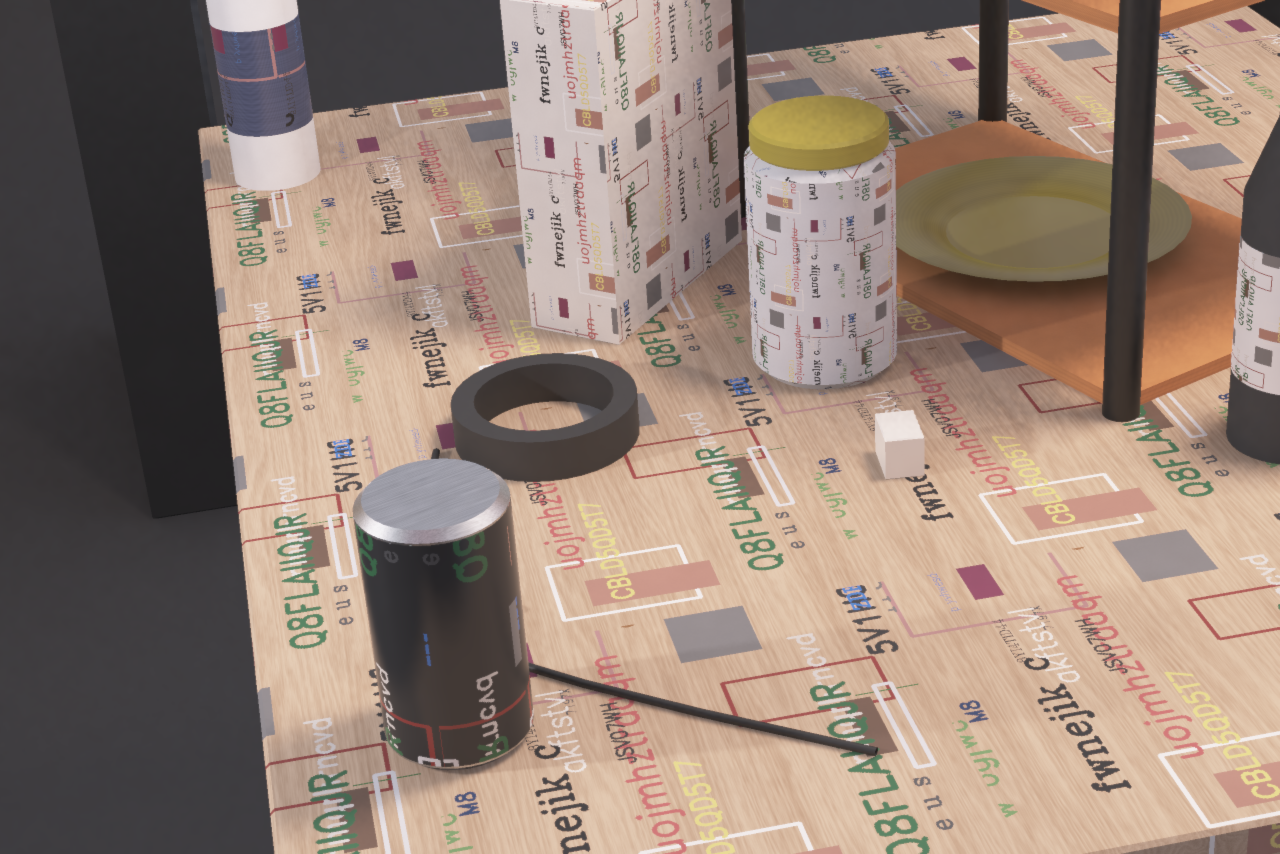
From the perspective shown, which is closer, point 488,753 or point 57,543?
point 488,753

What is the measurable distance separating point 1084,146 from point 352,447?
58.8 cm

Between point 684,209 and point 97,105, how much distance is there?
1.482 meters

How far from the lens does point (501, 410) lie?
124.3 cm

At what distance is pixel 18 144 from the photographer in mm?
4149

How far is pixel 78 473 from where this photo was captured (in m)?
3.041

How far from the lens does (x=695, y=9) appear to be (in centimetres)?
131.0

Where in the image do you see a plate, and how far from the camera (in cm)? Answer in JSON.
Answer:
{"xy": [1025, 218], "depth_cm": 139.8}

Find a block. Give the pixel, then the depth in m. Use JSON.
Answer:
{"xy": [899, 444], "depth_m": 1.145}

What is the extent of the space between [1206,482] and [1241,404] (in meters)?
0.047

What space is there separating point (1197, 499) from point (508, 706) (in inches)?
15.03

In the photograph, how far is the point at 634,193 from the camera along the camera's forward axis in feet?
4.226

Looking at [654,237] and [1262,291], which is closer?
[1262,291]

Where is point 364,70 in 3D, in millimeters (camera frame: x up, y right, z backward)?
(700, -541, -4384)

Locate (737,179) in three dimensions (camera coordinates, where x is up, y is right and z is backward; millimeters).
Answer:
(155, 61, -1402)

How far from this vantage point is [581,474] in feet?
3.865

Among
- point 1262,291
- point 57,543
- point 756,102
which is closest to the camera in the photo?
point 1262,291

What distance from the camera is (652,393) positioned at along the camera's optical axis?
4.113ft

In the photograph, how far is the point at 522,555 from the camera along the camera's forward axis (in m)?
1.113
